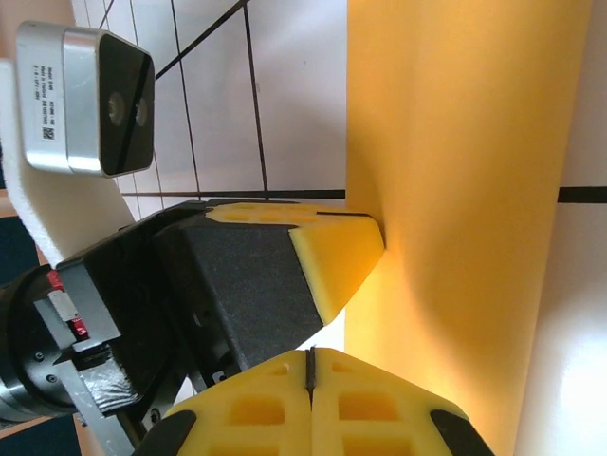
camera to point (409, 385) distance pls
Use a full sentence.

Seen from the camera, point (409, 385) lies at a depth of 7.1 cm.

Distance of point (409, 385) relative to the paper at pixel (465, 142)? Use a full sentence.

Measured in 3D, the distance from the paper at pixel (465, 142) to point (409, 385) is 7.4 cm.

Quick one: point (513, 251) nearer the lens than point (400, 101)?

yes

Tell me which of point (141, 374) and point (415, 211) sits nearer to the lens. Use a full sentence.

In the comparison between point (141, 374) and point (415, 211), the closer to the camera is point (141, 374).

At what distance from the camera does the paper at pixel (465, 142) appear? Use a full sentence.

The paper at pixel (465, 142) lies at roughly 11.1 cm from the camera.

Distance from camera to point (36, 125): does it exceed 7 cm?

yes

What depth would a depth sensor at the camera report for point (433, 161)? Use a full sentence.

The photo places point (433, 161) at a depth of 12.1 cm.

